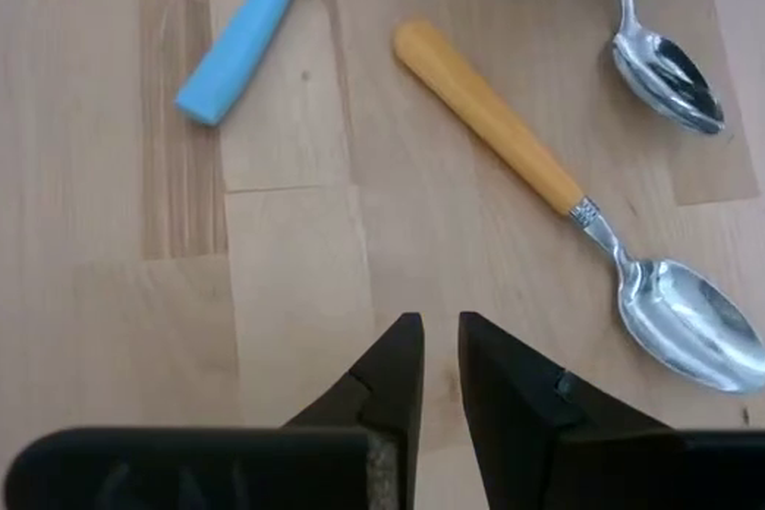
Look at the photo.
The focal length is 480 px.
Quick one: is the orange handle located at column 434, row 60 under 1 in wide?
yes
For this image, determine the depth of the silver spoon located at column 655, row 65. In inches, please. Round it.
About 8 in.
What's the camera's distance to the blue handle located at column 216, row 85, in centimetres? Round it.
Close to 16 cm.
